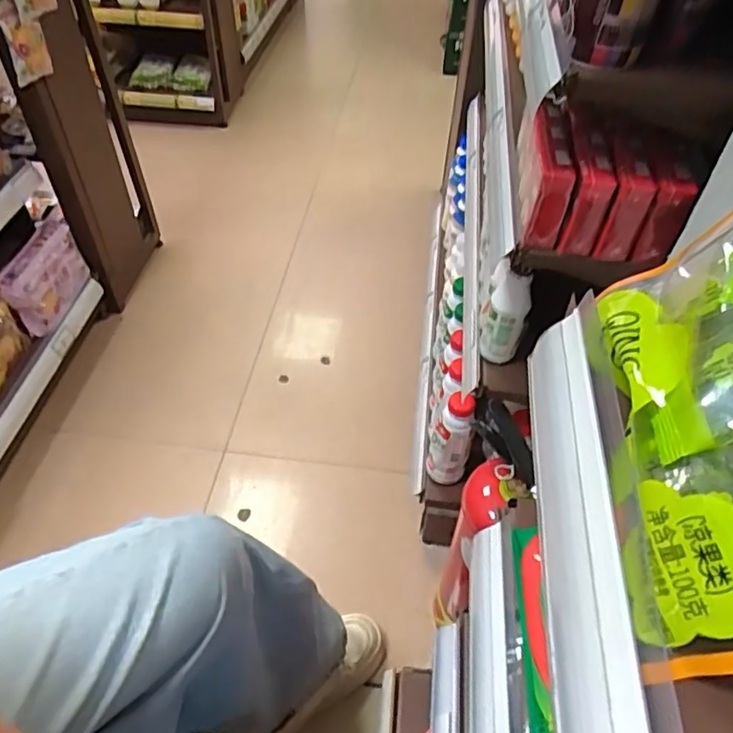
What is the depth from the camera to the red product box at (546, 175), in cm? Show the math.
Edge pixels: (546, 101), (546, 249)
Real span parallel to the image plane ≈ 16.0 cm
Apparent span = 249 - 101 = 148 px
Focal length ≈ 590 px
Distance = focal length * real span / apparent span = 590 * 16.0 / 148 = 63.8 cm
